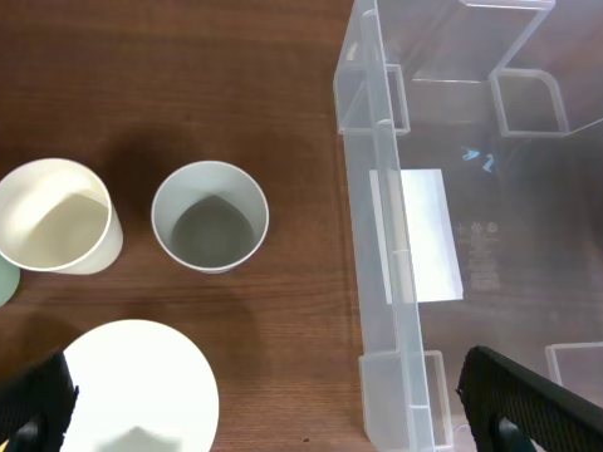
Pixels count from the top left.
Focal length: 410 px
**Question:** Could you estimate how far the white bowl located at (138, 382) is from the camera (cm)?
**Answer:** about 30.2 cm

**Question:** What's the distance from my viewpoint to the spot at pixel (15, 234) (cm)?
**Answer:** about 26.6 cm

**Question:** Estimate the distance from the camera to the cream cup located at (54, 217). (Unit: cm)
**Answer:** about 31.0 cm

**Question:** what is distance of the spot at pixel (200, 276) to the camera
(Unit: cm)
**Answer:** about 34.0 cm

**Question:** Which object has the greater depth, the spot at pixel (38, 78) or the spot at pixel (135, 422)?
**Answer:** the spot at pixel (38, 78)

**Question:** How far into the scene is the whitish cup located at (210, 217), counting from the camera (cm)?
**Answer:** about 35.2 cm

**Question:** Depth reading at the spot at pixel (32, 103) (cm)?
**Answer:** about 35.5 cm

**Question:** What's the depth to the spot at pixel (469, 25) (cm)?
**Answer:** about 36.9 cm

